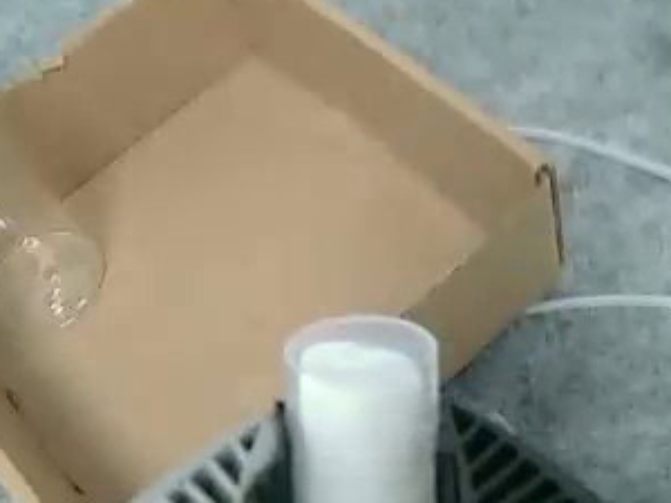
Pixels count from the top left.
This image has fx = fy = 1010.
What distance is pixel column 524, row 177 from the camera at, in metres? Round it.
0.30 metres, roughly.
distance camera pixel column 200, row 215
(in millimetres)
365 millimetres.
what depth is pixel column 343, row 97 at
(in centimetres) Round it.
The camera is 36 centimetres from pixel column 343, row 97.
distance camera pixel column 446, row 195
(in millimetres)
Close to 350 millimetres.
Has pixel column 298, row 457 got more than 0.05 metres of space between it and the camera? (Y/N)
Y
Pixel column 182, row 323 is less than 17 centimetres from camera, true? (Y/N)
N
